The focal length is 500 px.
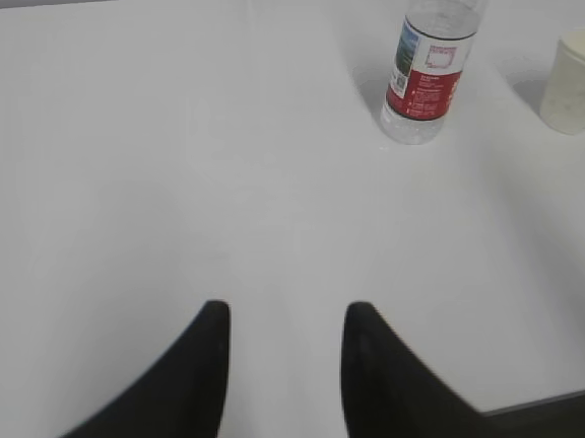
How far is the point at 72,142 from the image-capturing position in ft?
1.57

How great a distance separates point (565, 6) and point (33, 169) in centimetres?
66.8

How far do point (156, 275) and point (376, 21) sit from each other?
16.93 inches

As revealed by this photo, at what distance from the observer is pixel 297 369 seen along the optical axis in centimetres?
34.7

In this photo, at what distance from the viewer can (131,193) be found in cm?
44.1

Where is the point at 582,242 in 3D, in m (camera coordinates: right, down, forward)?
(0.236, 0.019, 0.418)

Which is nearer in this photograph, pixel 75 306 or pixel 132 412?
pixel 132 412

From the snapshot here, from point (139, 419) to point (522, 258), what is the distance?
0.39 meters

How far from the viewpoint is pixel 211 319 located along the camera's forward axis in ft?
0.35

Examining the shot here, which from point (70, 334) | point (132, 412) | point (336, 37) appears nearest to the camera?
point (132, 412)

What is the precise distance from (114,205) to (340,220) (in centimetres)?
19.6

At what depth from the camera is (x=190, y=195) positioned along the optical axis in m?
0.44

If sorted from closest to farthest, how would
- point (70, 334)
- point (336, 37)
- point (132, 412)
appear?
point (132, 412), point (70, 334), point (336, 37)

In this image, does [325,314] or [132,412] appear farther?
[325,314]

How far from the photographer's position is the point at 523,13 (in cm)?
64.1

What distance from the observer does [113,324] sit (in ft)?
1.19

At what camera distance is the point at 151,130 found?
0.49 m

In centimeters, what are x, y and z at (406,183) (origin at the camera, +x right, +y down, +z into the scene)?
(10.4, -3.3, 45.5)

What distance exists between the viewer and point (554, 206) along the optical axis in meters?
0.44

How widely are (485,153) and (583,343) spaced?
191mm

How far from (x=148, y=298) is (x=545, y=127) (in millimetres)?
413

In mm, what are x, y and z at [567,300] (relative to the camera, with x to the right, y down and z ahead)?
(205, 61, 385)
